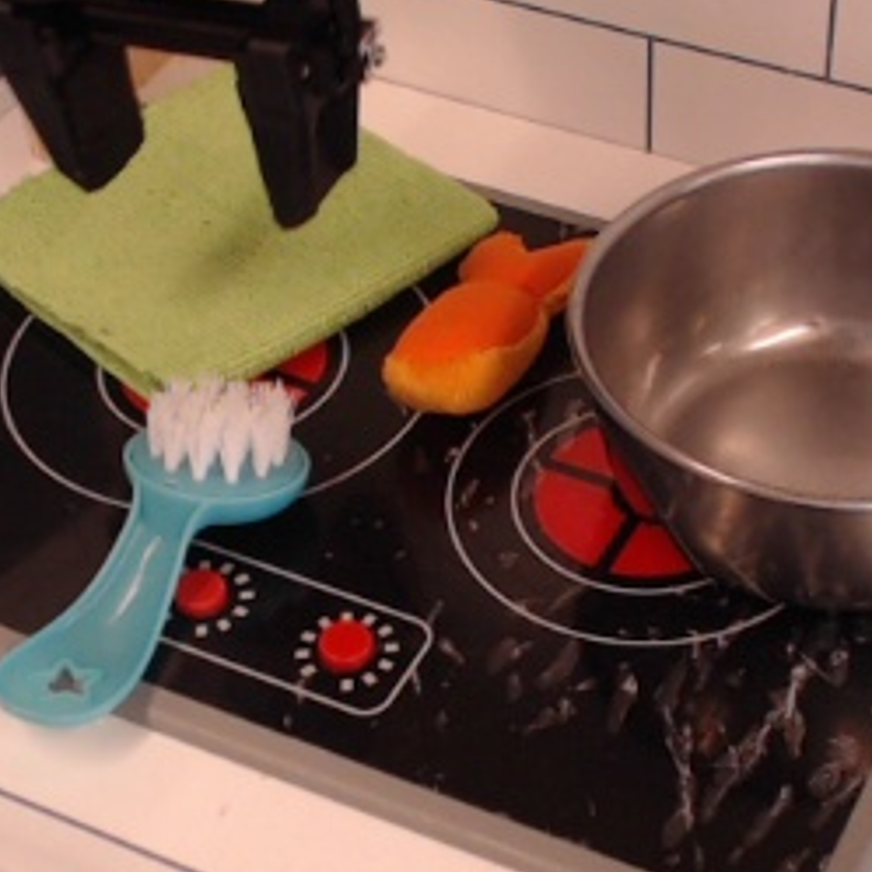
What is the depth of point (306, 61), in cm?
44.2
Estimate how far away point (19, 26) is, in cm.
46.1
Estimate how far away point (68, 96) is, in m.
0.482
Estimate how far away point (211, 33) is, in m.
0.452
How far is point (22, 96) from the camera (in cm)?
47.7
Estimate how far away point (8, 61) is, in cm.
47.0
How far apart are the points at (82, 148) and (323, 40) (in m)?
0.081
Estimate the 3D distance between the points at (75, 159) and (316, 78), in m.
0.075
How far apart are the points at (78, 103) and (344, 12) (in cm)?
8.3
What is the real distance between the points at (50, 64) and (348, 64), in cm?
7.7
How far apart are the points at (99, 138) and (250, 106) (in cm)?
6.4
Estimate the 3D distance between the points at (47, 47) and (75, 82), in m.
0.014
